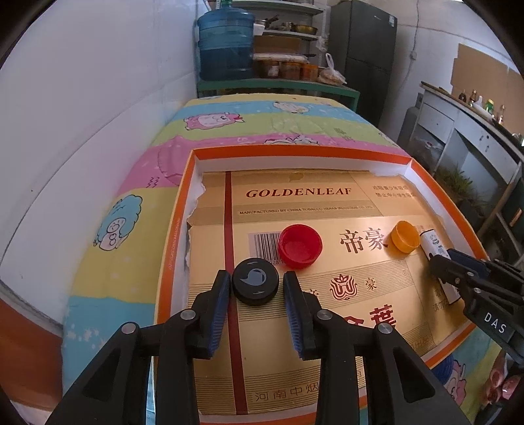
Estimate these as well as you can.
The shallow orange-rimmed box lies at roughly 8.3 inches from the camera.
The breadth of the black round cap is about 1.1 inches.
